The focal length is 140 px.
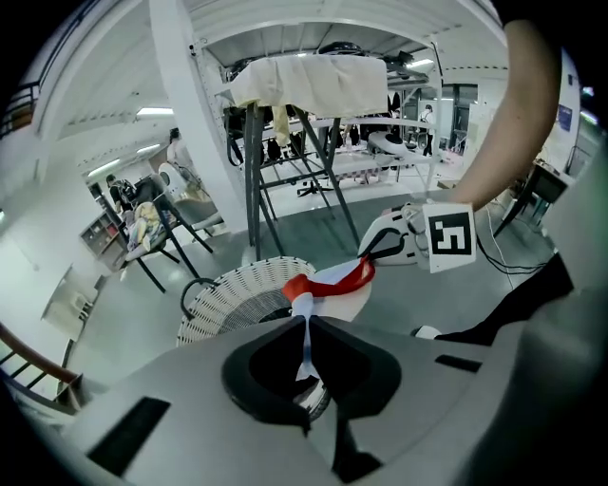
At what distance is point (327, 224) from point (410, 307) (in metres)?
0.81

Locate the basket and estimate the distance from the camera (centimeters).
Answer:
[232,292], 40.0 centimeters

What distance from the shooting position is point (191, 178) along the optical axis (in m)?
1.45

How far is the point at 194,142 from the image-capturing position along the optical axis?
0.72m

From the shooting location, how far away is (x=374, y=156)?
1.19m

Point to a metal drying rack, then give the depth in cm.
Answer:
(286, 179), 49.2 cm

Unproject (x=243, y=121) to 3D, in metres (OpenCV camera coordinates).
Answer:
(-0.404, -0.838, 0.757)

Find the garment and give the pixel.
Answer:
(335, 281)

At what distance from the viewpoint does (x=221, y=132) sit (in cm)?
79.2

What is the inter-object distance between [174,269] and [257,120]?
149.3cm

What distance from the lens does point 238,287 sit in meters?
0.41

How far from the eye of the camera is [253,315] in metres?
0.50

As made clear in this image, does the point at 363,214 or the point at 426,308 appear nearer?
the point at 426,308

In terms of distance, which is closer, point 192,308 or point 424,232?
point 424,232

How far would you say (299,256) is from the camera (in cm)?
94.4

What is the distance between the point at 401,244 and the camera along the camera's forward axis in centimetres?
21.6

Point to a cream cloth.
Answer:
(310, 81)

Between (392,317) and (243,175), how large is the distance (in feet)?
4.61

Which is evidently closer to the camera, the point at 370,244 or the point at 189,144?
the point at 370,244

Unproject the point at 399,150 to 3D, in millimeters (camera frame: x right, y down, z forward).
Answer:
(906, -894, 1059)

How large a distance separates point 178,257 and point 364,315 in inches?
67.72
